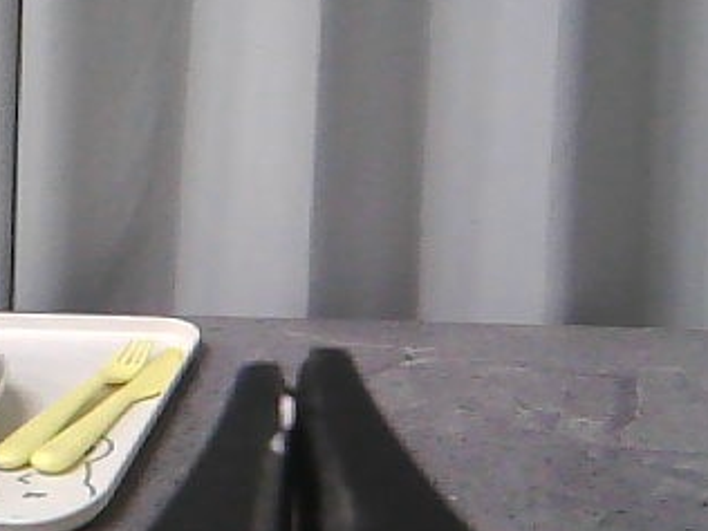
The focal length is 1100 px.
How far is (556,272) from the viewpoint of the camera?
2.630ft

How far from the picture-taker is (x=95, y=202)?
0.82m

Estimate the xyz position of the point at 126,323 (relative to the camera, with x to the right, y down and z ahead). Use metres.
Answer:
(-0.155, 0.040, 0.752)

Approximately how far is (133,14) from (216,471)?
2.425 ft

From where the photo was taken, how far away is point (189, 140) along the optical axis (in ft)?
2.71

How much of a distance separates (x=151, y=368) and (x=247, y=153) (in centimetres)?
19.7

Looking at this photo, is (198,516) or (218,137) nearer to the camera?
(198,516)

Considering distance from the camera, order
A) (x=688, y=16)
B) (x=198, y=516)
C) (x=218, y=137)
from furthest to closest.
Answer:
1. (x=218, y=137)
2. (x=688, y=16)
3. (x=198, y=516)

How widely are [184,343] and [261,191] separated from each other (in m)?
0.14

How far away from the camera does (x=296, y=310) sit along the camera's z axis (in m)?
0.82

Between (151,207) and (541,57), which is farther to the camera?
(151,207)

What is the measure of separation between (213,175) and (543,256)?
0.814 ft

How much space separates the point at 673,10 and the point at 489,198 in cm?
18.0

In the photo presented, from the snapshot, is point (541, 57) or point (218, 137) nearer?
point (541, 57)

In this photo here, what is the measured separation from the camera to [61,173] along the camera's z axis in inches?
31.28

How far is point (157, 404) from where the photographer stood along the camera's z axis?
2.030 ft

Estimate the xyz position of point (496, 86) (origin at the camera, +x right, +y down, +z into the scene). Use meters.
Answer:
(0.100, -0.126, 0.774)

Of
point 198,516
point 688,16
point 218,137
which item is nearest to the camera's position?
point 198,516

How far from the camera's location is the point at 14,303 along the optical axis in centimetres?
82.7

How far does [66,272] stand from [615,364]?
0.40 metres

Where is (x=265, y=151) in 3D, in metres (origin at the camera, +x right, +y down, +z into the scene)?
(-0.065, -0.083, 0.801)

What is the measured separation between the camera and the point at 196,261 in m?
0.85

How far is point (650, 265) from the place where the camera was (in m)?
0.82
